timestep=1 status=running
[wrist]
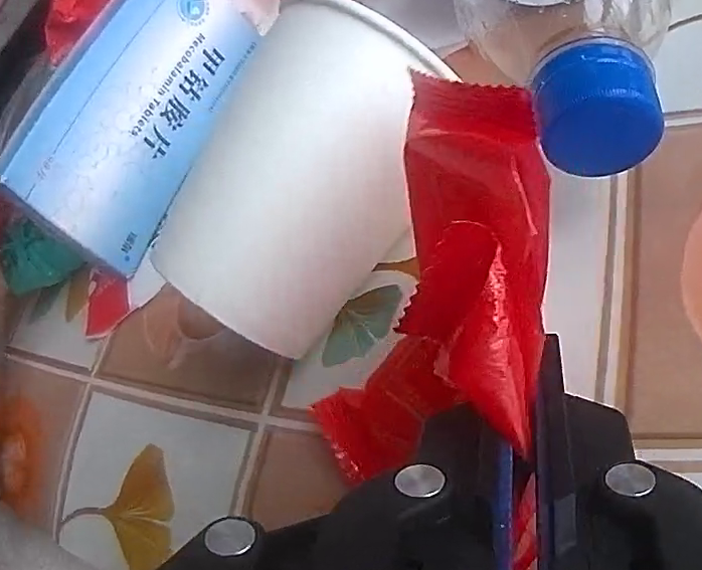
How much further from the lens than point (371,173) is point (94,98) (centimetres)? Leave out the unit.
6.7

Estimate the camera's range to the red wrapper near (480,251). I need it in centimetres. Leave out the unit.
10.0

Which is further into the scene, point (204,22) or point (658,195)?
point (204,22)

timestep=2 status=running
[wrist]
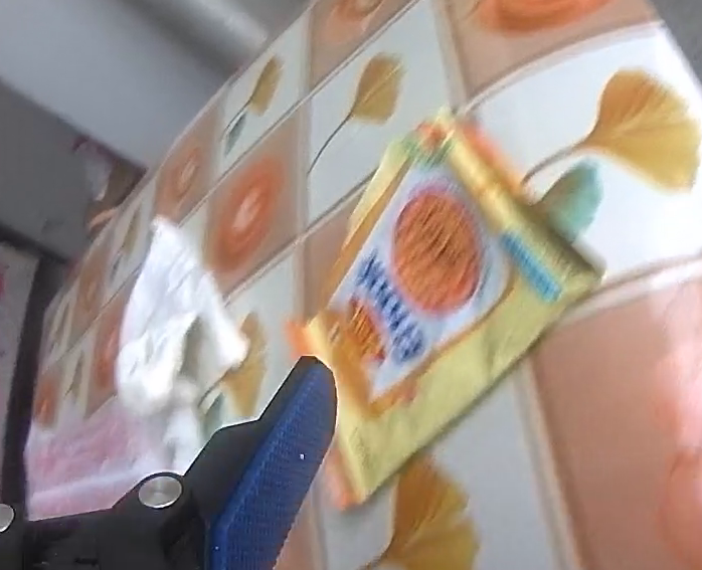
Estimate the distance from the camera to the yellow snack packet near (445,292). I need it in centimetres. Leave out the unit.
19.7

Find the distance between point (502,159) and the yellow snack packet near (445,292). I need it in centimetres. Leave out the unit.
4.8

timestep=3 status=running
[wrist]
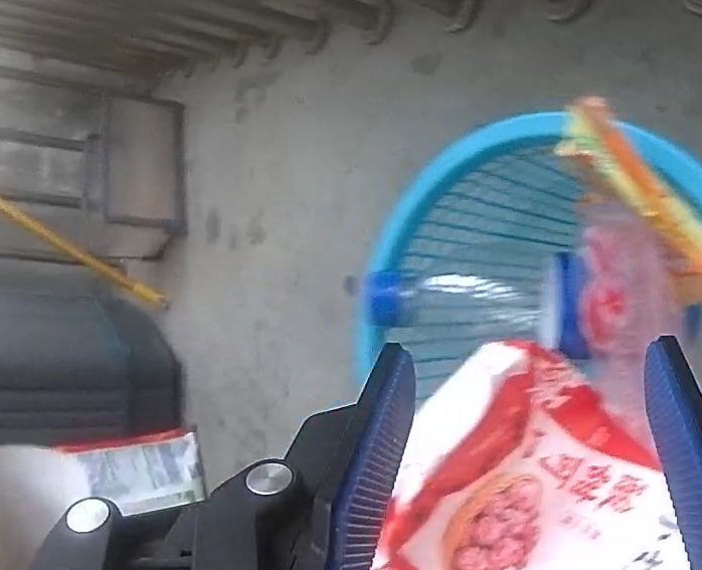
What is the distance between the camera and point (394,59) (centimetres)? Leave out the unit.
68.4

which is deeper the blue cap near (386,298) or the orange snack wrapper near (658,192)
blue cap

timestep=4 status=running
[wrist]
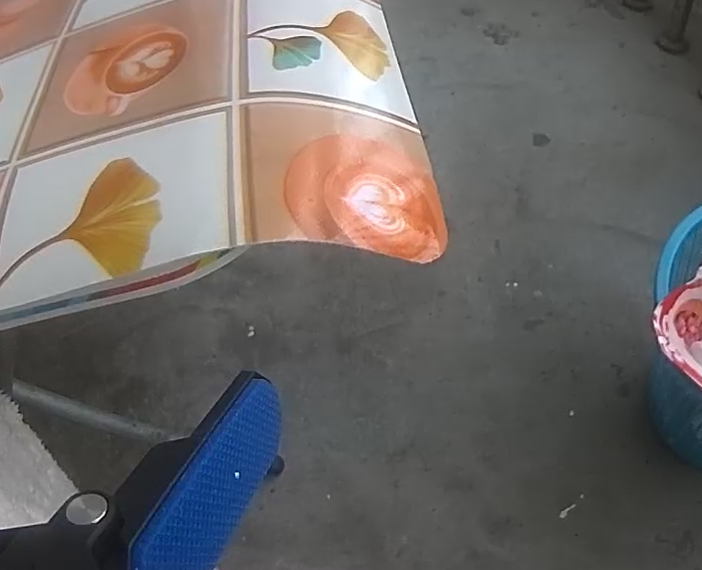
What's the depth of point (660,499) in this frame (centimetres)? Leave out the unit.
53.6

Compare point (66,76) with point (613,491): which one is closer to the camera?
point (66,76)

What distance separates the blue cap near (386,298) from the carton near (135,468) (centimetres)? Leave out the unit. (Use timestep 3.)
93.1

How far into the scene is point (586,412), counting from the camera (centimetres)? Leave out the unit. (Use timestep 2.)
14.5

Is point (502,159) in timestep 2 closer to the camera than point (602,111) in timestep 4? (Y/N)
Y

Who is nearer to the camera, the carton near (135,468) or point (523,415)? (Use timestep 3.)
point (523,415)

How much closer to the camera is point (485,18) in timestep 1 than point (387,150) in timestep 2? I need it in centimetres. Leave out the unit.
10.2

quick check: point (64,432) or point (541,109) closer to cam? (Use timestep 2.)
point (541,109)

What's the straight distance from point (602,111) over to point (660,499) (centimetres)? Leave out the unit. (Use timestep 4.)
57.5

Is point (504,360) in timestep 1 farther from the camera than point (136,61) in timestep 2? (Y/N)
N

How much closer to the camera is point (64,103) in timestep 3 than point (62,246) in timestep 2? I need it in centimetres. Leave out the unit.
73.6

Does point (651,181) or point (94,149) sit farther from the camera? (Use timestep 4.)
point (651,181)

